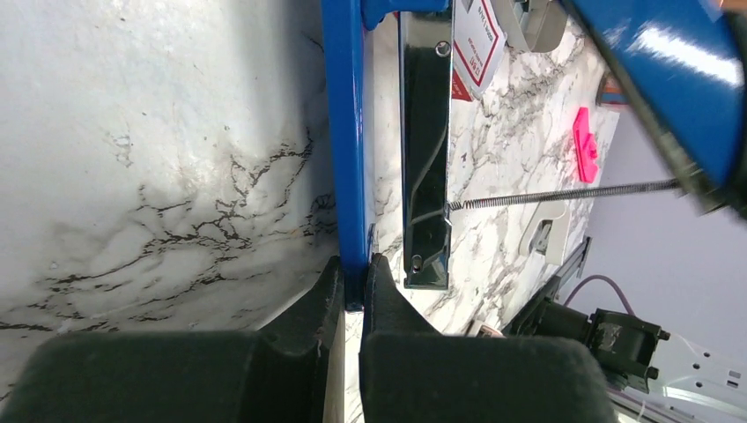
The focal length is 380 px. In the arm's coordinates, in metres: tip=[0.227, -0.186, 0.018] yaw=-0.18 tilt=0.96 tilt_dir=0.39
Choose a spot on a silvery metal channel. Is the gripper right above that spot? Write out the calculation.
Silvery metal channel: pixel (425, 150)
Going straight down, the gripper lands at: (336, 254)
Offset right in the image ≈ 0.011 m
Offset up in the image ≈ 0.047 m
Image right, in the arm's axes = (cos(yaw), sin(yaw)) = (cos(-0.18), sin(-0.18)) = (0.984, -0.179)
Image up, in the arm's axes = (-sin(yaw), cos(yaw)) = (0.179, 0.984)
Move = offset right * image right + offset up * image up = 0.011 * (0.984, -0.179) + 0.047 * (0.179, 0.984) = (0.019, 0.044) m
New position = tip + move = (0.227, -0.186) + (0.019, 0.044) = (0.246, -0.142) m
Distance to move = sqrt(0.019^2 + 0.044^2) = 0.048 m
Lined up (within 0.02 m)? 0.048 >= 0.02, so no
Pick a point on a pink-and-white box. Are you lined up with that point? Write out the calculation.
Pink-and-white box: pixel (480, 40)
Going straight down, the gripper lands at: (336, 254)
Offset right in the image ≈ 0.074 m
Offset up in the image ≈ 0.081 m
Image right, in the arm's axes = (cos(yaw), sin(yaw)) = (cos(-0.18), sin(-0.18)) = (0.984, -0.179)
Image up, in the arm's axes = (-sin(yaw), cos(yaw)) = (0.179, 0.984)
Move = offset right * image right + offset up * image up = 0.074 * (0.984, -0.179) + 0.081 * (0.179, 0.984) = (0.087, 0.066) m
New position = tip + move = (0.227, -0.186) + (0.087, 0.066) = (0.314, -0.120) m
Distance to move = sqrt(0.087^2 + 0.066^2) = 0.109 m
Lined up (within 0.02 m)? 0.109 >= 0.02, so no
